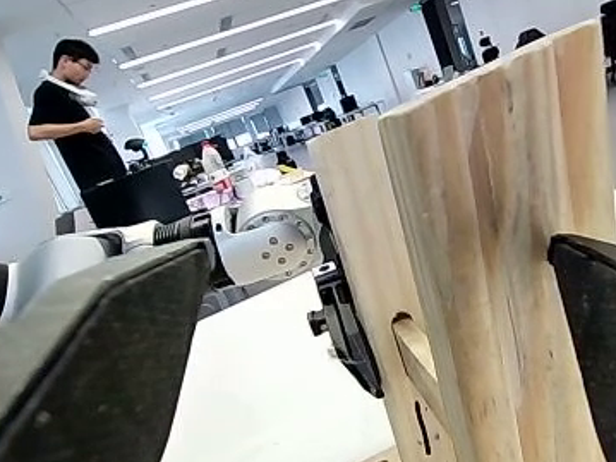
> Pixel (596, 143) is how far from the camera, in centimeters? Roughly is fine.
Looks like 10 centimeters.
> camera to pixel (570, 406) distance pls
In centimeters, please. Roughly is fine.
Around 11 centimeters.
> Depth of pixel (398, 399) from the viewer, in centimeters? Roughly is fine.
Estimated at 24 centimeters.
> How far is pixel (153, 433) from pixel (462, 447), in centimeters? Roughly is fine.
approx 7 centimeters
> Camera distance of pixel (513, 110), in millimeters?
Looks like 91 millimeters.
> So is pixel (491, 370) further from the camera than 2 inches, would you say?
yes
